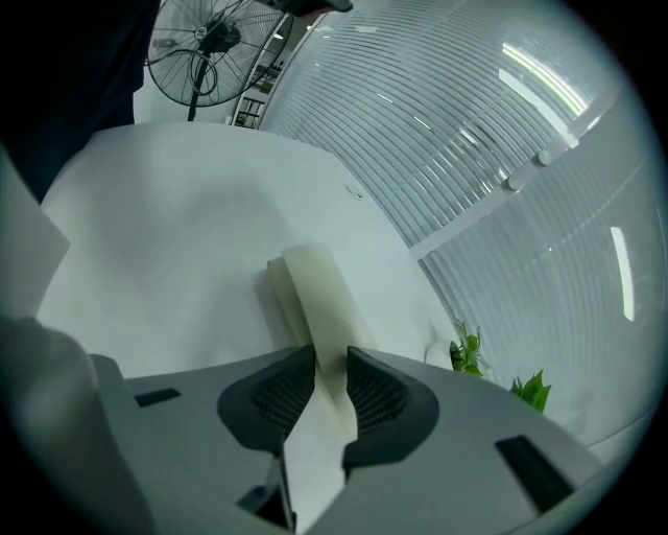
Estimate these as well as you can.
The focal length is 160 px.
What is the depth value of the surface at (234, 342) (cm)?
I'd say 10 cm.
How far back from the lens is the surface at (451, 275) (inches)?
The surface at (451, 275) sits about 13 in away.
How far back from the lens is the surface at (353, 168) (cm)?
Maybe 45 cm.
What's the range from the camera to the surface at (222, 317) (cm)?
Approximately 10 cm.
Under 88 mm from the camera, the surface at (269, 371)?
Yep.
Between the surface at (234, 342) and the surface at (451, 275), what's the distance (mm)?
About 434 mm, straight-line.
